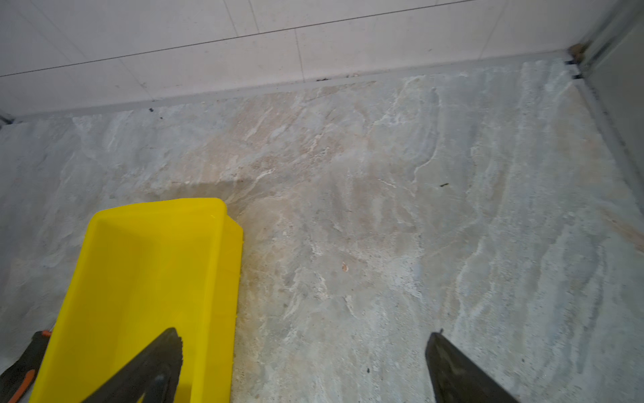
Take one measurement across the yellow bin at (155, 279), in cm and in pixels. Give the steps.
True span ~ 18.9 cm
Edge pixels: (64, 300), (236, 300)
Span in the image = 236 - 64 = 172 px
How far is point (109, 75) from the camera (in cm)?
42.9
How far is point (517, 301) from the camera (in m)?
0.243
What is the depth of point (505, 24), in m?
0.343
